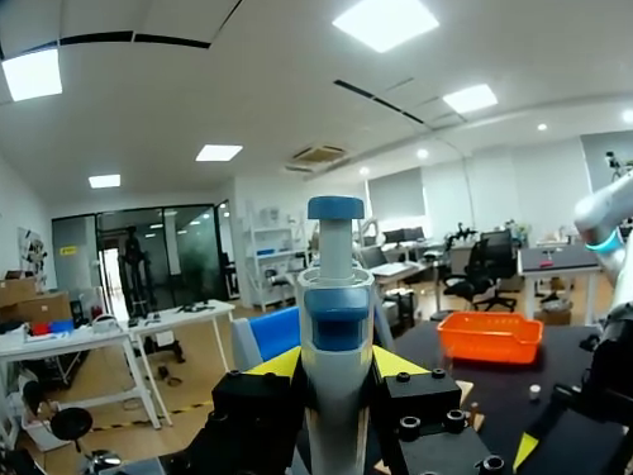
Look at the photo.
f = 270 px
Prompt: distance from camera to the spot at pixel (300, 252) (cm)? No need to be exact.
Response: About 535 cm from the camera.

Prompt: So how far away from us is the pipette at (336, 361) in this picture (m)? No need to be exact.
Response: It's about 0.08 m away.

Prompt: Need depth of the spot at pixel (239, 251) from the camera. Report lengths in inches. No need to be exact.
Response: Looks like 200 in.

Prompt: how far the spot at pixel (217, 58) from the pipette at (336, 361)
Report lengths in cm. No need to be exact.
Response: Straight line: 232 cm.

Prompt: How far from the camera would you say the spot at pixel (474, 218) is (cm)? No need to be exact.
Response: Around 469 cm.

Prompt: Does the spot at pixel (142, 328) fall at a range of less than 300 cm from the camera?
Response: Yes.

